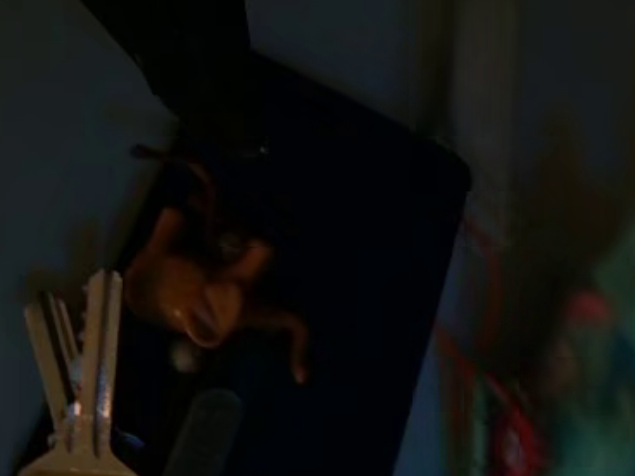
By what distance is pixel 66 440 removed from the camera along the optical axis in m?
0.171

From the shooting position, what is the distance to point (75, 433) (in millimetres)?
171

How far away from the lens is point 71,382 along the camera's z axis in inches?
6.98

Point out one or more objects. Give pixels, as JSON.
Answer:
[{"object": "small orange charm", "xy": [211, 280]}]

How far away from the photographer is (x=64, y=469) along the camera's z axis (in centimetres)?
16.7
